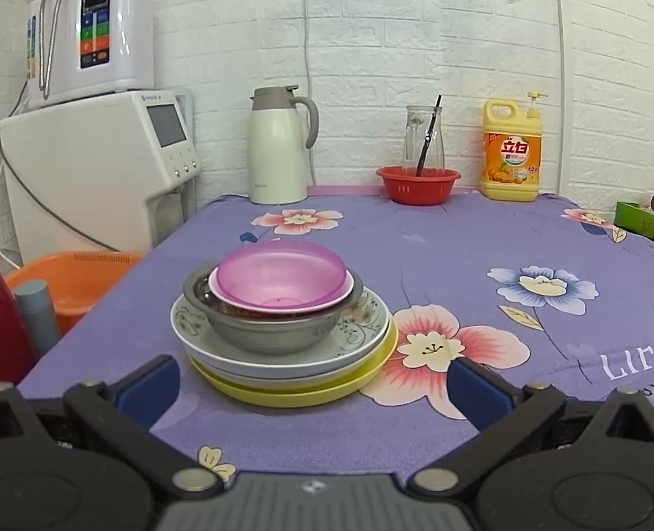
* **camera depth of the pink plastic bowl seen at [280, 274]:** 34.4 cm.
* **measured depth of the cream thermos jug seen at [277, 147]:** 83.3 cm.
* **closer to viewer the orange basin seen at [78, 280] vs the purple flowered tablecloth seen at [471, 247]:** The purple flowered tablecloth.
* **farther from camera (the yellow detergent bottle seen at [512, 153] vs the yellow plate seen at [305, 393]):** The yellow detergent bottle.
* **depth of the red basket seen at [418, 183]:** 80.2 cm.
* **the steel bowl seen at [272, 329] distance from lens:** 27.3 cm.
